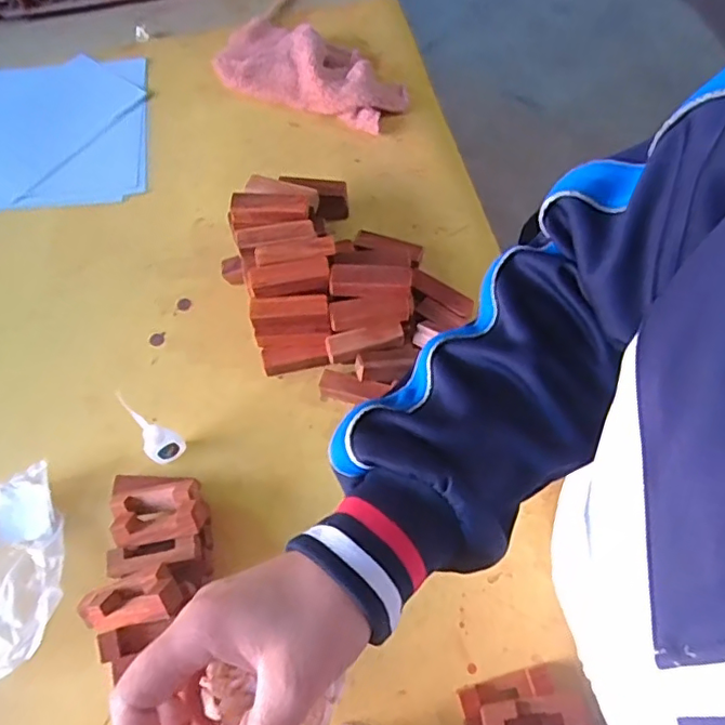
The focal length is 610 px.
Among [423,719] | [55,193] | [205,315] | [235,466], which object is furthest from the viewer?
[55,193]

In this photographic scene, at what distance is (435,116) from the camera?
2.593 feet

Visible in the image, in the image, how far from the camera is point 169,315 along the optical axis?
673 millimetres

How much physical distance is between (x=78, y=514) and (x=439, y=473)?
1.467 ft

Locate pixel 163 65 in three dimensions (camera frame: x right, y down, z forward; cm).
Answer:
(-26.4, -39.5, 83.0)

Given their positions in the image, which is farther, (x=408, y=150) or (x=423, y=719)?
(x=408, y=150)

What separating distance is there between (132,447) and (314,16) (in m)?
0.64

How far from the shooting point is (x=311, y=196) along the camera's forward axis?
2.118 feet

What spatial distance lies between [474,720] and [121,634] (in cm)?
29.0

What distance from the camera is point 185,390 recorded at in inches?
25.16

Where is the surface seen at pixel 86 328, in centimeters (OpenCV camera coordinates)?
(-30.4, -3.7, 68.0)

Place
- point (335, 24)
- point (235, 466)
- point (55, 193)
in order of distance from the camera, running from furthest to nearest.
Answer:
point (335, 24) > point (55, 193) > point (235, 466)

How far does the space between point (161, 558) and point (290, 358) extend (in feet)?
0.74

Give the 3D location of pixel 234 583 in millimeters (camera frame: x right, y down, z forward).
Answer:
(-53, 92, 253)

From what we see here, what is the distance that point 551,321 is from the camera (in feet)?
1.02

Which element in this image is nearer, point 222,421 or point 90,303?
point 222,421

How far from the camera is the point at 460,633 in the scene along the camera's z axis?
20.75 inches

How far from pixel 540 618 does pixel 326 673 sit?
347 millimetres

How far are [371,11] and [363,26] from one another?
0.03 meters

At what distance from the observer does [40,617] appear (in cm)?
50.8

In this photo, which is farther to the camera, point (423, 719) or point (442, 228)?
point (442, 228)

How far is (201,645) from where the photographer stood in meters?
0.24

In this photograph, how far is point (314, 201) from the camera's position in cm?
65.6
